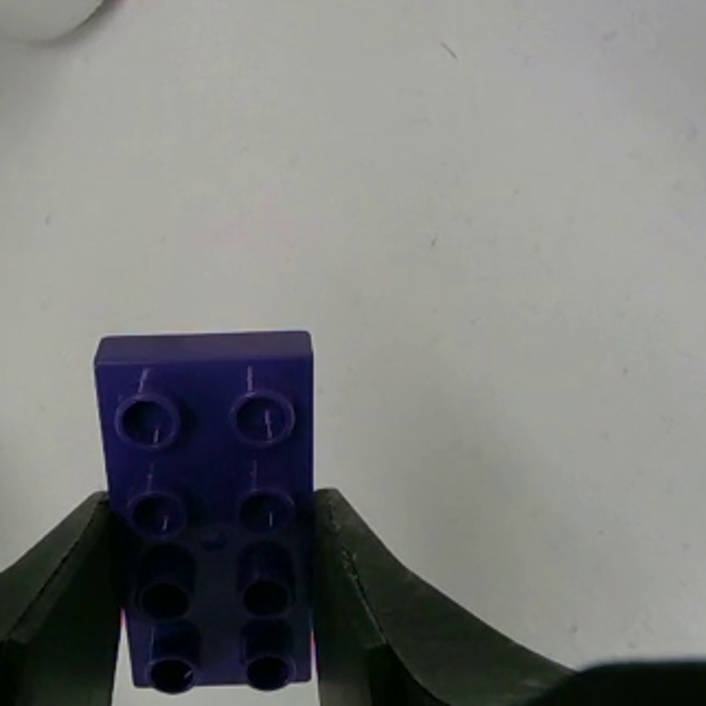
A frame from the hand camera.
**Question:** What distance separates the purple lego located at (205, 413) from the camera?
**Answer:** Approx. 12.8 centimetres

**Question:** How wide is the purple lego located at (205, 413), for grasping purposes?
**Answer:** Approx. 3.0 centimetres

